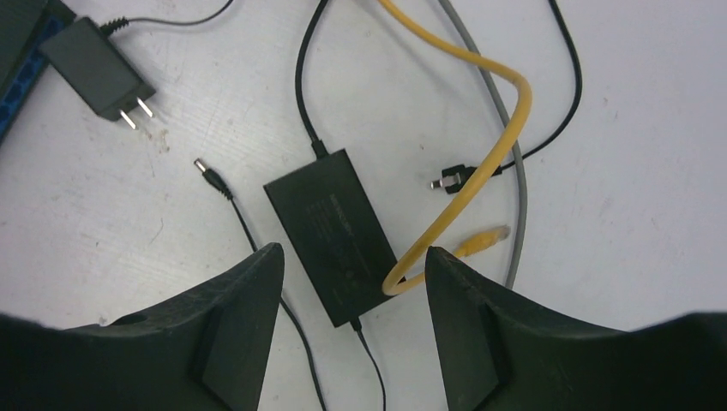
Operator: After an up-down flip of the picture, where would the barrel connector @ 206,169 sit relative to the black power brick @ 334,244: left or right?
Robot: Left
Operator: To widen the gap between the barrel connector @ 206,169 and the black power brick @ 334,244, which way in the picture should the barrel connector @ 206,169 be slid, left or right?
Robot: Left
